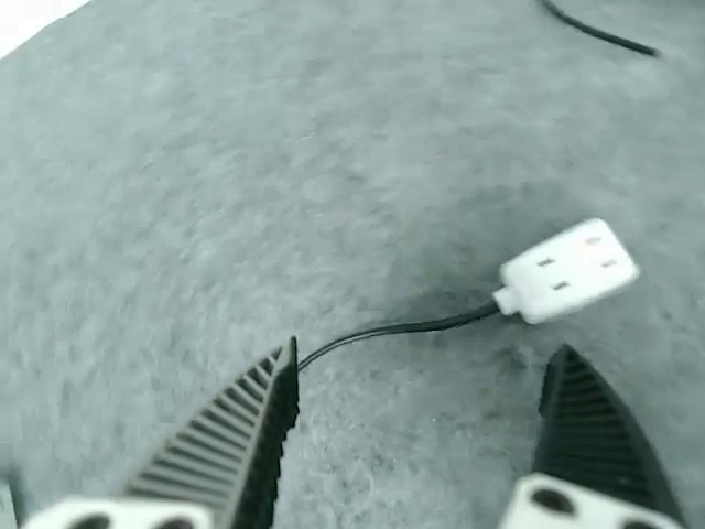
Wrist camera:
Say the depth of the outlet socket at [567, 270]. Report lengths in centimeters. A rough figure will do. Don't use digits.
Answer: Twenty-two centimetres
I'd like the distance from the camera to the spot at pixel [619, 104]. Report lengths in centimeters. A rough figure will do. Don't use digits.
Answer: Twenty-five centimetres
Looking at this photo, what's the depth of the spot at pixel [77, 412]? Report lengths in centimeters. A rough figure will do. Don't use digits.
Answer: Twenty-seven centimetres
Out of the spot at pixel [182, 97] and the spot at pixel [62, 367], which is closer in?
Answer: The spot at pixel [62, 367]
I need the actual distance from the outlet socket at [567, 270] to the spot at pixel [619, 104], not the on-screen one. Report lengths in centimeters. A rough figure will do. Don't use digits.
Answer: Ten centimetres
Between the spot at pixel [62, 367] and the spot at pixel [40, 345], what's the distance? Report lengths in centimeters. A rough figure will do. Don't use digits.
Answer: Two centimetres
